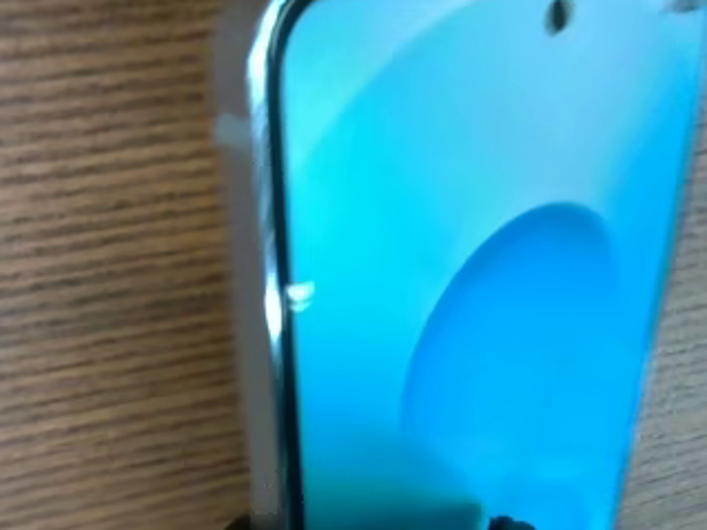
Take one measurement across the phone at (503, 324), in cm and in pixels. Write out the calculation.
Physical size ≈ 5.9 cm
Opposite edges: (236, 324), (652, 324)
Size in the image = 652 − 236 = 416 px
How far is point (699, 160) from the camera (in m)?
0.113
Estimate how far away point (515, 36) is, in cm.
7.5
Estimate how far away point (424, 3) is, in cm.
7.0
